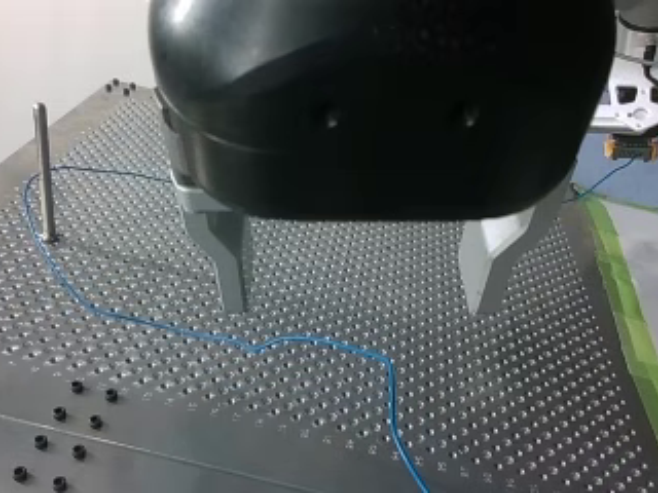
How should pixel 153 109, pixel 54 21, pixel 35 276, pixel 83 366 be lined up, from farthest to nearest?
pixel 54 21 > pixel 153 109 > pixel 35 276 > pixel 83 366

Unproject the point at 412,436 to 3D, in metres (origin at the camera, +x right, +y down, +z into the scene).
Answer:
(0.074, 0.169, 0.553)

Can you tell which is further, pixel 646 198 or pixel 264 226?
pixel 646 198

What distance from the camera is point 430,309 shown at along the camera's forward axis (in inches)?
28.15

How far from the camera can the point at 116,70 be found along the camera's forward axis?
1.559 metres

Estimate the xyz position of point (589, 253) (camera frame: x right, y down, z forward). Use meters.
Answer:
(0.367, 0.011, 0.895)

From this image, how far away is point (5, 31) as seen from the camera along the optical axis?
5.080ft

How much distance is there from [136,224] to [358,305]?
282 mm

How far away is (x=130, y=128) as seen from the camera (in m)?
0.951

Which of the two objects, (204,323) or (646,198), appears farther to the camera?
(646,198)

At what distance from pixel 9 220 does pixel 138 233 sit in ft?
0.463

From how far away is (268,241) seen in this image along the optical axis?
30.18 inches

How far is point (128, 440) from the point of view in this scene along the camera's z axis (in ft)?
1.615

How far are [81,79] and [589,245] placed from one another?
127.6cm

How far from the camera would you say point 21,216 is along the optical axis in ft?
2.336

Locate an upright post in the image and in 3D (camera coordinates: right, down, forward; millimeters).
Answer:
(44, 171), at (-293, -77, 641)

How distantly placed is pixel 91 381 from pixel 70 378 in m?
0.017

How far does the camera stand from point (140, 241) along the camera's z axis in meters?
0.716
